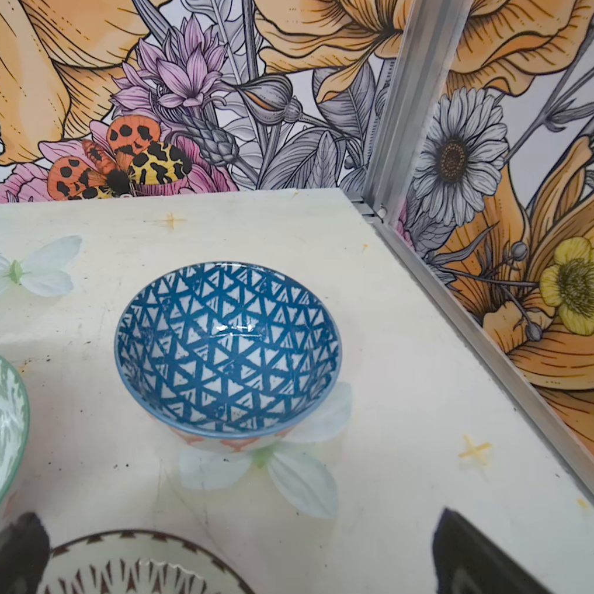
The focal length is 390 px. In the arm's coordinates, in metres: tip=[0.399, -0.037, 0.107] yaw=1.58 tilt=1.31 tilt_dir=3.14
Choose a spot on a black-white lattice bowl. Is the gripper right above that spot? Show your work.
Black-white lattice bowl: pixel (149, 593)
Going straight down, the gripper lands at: (235, 593)
Error right in the picture ≈ -0.029 m
Error up in the picture ≈ 0.002 m
Picture right, in the arm's axes = (cos(yaw), sin(yaw)) = (cos(1.58), sin(1.58)) = (-0.009, 1.000)
Picture up, in the arm's axes = (-sin(yaw), cos(yaw)) = (-1.000, -0.009)
Move = error right × picture right + error up × picture up = -0.029 × (-0.009, 1.000) + 0.002 × (-1.000, -0.009) = (-0.002, -0.029) m
Goal = tip + move = (0.399, -0.037) + (-0.002, -0.029) = (0.397, -0.066) m
Distance to move = √((-0.002)² + (-0.029)²) = 0.029 m
Lined up (within 0.02 m)? 0.029 ≥ 0.02, so no
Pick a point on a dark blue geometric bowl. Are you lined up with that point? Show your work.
Dark blue geometric bowl: pixel (227, 346)
Going straight down, the gripper lands at: (235, 593)
Error right in the picture ≈ -0.005 m
Error up in the picture ≈ 0.137 m
Picture right, in the arm's axes = (cos(yaw), sin(yaw)) = (cos(1.58), sin(1.58)) = (-0.009, 1.000)
Picture up, in the arm's axes = (-sin(yaw), cos(yaw)) = (-1.000, -0.009)
Move = error right × picture right + error up × picture up = -0.005 × (-0.009, 1.000) + 0.137 × (-1.000, -0.009) = (-0.137, -0.006) m
Goal = tip + move = (0.399, -0.037) + (-0.137, -0.006) = (0.262, -0.043) m
Distance to move = √((-0.137)² + (-0.006)²) = 0.137 m
Lined up (within 0.02 m)? 0.137 ≥ 0.02, so no
